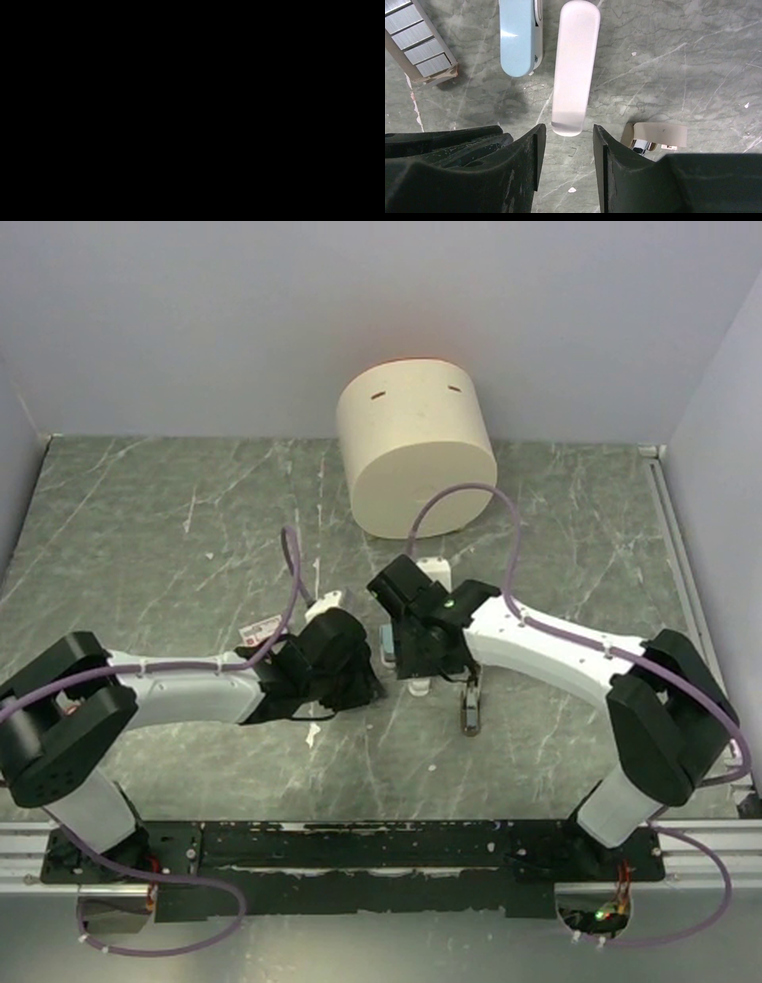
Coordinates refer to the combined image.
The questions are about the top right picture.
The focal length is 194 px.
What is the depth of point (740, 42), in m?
0.171
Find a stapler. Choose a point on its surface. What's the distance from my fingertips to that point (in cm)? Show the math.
Where the fingertips would meet: pixel (569, 129), depth ≈ 14.9 cm
Stapler: pixel (573, 66), depth ≈ 14.1 cm
Forward = object depth − fingertip depth = 14.1 − 14.9 = -0.8 cm
Right of the fingertips ≈ 0.3 cm
Down from the fingertips ≈ -4.7 cm
Total distance = √(forward² + right² + down²) = √((-0.8)² + 0.3² + (-4.7)²) = 4.8 cm
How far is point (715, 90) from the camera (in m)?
0.191
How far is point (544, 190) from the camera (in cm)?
24.8
